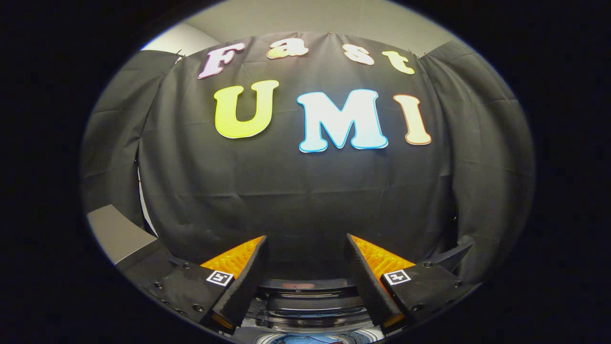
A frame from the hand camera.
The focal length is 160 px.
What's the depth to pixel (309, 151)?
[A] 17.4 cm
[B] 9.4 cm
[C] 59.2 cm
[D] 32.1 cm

C

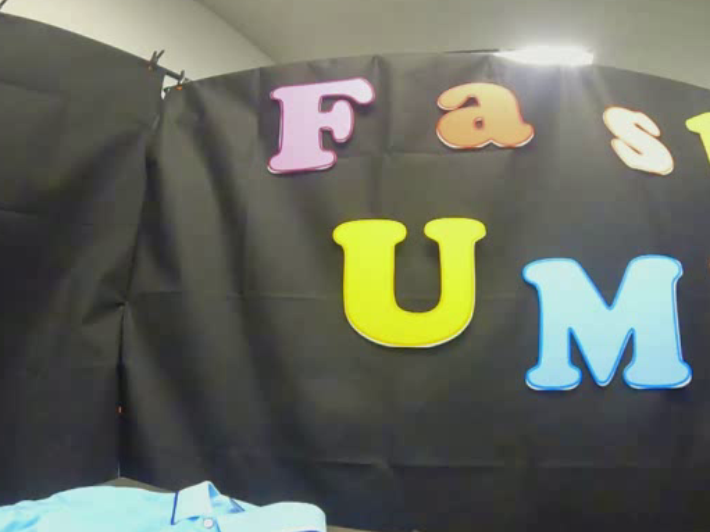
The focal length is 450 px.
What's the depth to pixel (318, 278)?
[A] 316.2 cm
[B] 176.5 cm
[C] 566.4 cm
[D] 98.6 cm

D

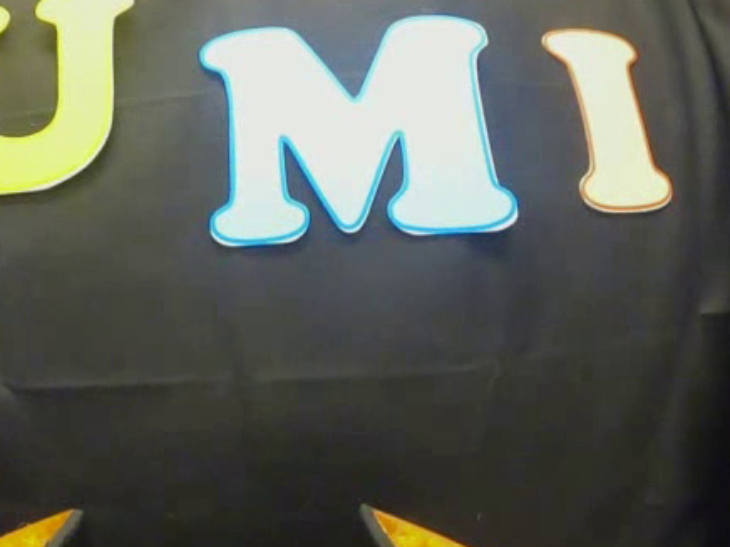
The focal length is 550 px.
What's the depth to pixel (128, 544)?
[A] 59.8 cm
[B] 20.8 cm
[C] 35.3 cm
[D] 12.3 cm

A

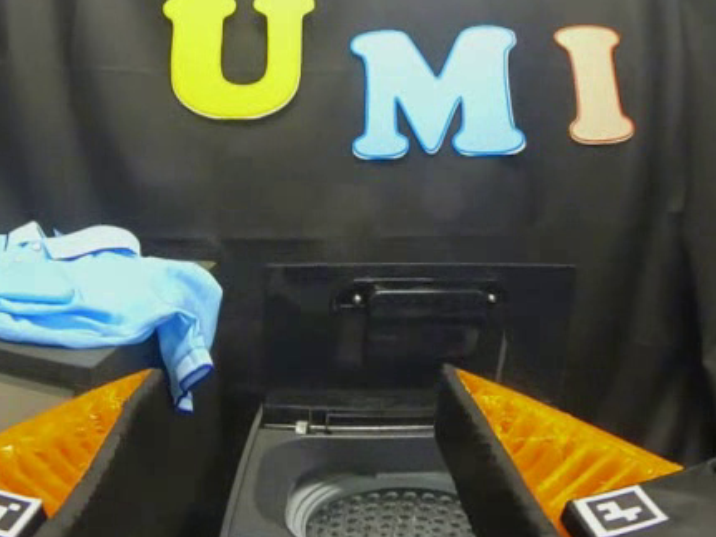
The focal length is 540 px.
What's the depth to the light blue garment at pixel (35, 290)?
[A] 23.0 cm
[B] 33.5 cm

B

